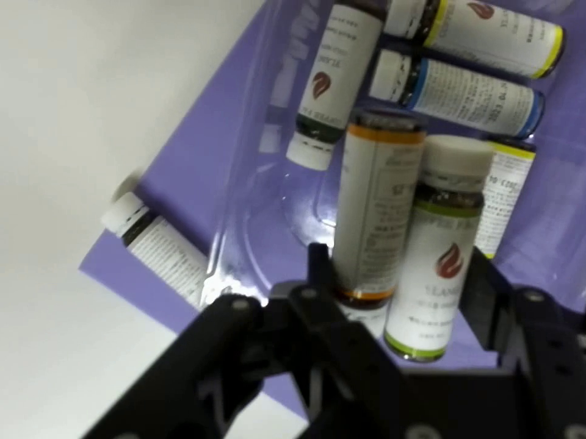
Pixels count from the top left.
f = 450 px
<question>Give me the range from the camera to the white cap near (311, 152). I need it in inches. Number only.</question>
<answer>8.3</answer>
<question>From point (206, 25), how far is the white cap near (311, 152) in inches? Number only.</question>
<answer>3.2</answer>
<question>From the camera, how far is point (68, 316) in inches? Number only.</question>
<answer>10.7</answer>
